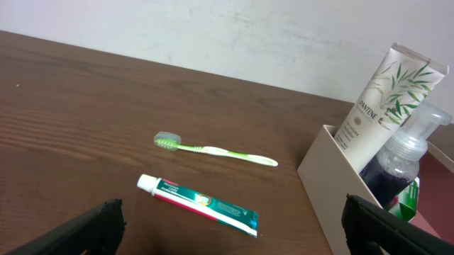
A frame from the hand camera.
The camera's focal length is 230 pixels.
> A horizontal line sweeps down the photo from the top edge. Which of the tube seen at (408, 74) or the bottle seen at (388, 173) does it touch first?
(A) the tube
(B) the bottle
(A) the tube
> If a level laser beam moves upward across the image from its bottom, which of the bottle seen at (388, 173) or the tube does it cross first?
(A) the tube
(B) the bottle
(B) the bottle
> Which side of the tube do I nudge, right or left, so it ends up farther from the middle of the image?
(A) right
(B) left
(B) left
